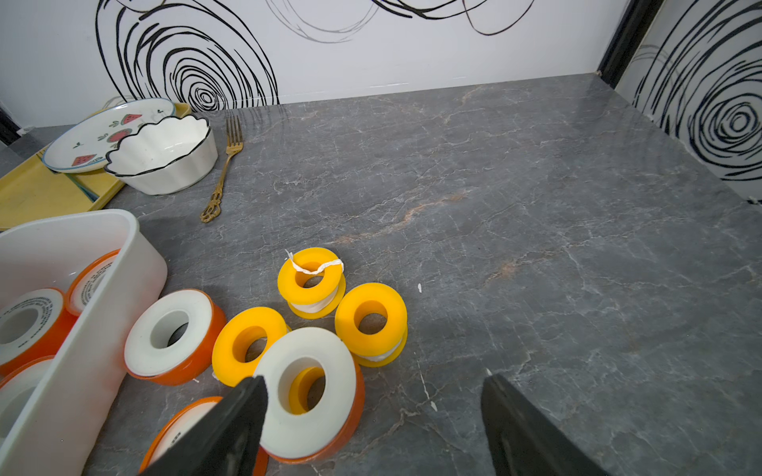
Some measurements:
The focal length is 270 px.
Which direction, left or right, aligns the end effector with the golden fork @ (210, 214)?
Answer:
left
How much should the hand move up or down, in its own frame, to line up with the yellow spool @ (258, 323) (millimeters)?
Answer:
down: 70
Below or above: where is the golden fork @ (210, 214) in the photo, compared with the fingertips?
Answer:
above
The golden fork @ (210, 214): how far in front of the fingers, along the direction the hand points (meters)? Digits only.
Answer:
0.248
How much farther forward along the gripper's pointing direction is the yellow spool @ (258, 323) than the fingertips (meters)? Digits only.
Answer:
0.104
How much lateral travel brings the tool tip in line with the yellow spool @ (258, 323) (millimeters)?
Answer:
left: 97
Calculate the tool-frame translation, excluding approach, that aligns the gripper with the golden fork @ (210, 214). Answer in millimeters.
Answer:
left: 207 / down: 38
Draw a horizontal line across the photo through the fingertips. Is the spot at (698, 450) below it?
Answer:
yes
